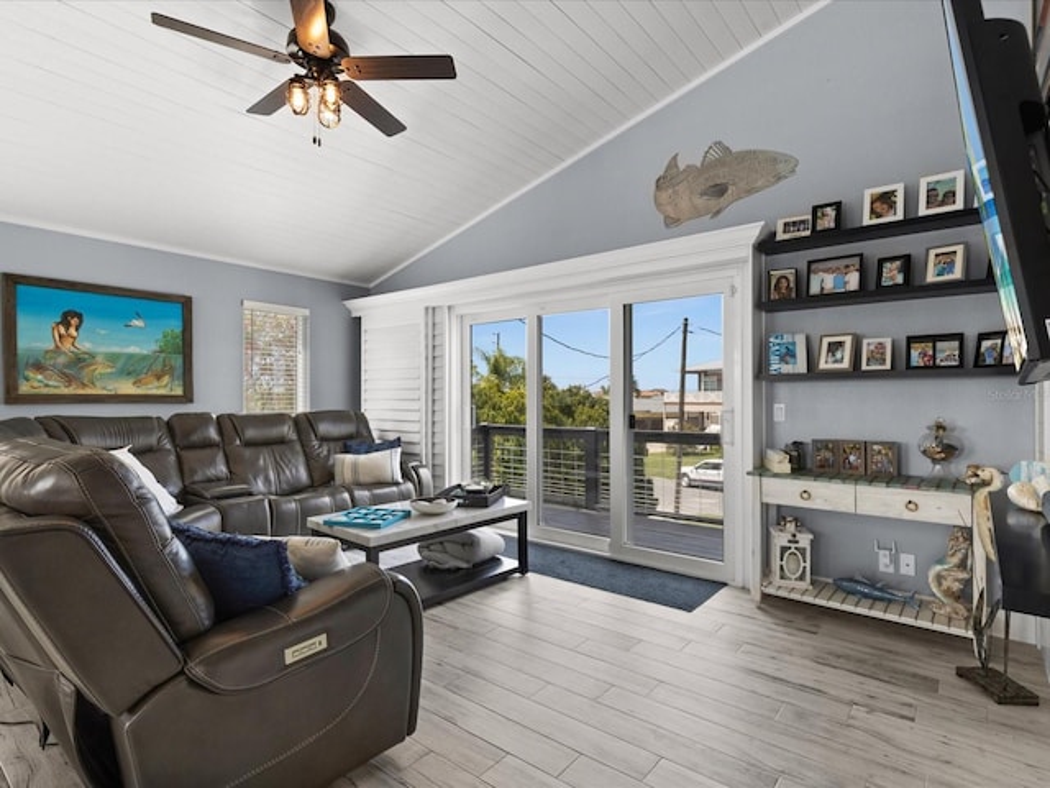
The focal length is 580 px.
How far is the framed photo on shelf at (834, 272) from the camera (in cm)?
326.4
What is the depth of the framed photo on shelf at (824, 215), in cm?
327.0
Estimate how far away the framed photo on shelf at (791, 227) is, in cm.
337.7
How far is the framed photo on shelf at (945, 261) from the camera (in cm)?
293.0
